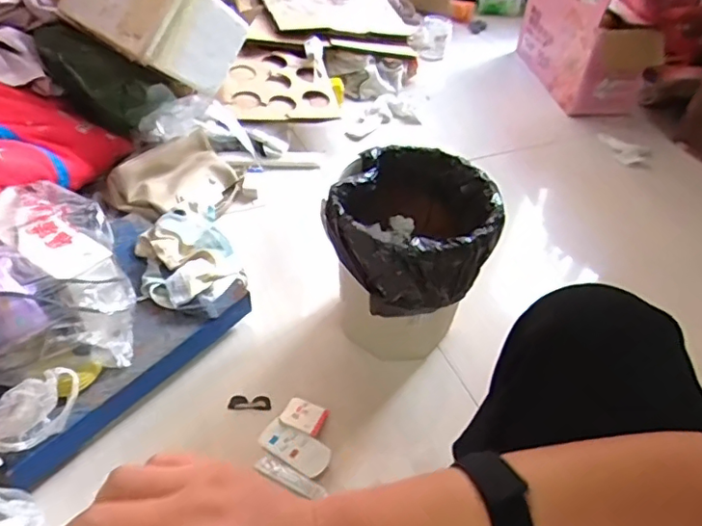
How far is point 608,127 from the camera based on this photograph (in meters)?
1.358

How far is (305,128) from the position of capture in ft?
4.355

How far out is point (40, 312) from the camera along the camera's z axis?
0.701 metres

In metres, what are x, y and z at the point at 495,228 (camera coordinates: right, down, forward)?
(0.189, -0.045, 0.739)

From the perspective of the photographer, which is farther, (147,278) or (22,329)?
(147,278)

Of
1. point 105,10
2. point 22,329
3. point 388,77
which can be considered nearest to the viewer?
point 22,329

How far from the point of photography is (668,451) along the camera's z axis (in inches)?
11.98

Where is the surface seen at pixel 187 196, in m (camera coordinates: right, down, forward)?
(-0.321, -0.132, 1.110)

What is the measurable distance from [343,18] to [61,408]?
1.218 metres

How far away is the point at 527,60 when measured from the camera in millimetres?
1689

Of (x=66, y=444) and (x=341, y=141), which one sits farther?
(x=341, y=141)

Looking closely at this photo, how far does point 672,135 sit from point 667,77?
233 millimetres

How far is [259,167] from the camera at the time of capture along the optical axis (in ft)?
4.093

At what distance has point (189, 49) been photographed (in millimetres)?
1012

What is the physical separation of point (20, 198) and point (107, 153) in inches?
11.33

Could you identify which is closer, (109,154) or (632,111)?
(109,154)

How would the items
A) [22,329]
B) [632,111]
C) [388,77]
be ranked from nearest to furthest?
[22,329]
[632,111]
[388,77]

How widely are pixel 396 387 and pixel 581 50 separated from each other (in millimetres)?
900

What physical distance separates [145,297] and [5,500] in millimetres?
323

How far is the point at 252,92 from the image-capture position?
1.332 meters

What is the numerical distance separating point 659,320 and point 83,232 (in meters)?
0.727

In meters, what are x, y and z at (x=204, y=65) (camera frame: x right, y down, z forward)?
(-0.272, -0.367, 1.050)

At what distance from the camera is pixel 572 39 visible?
1.311 metres
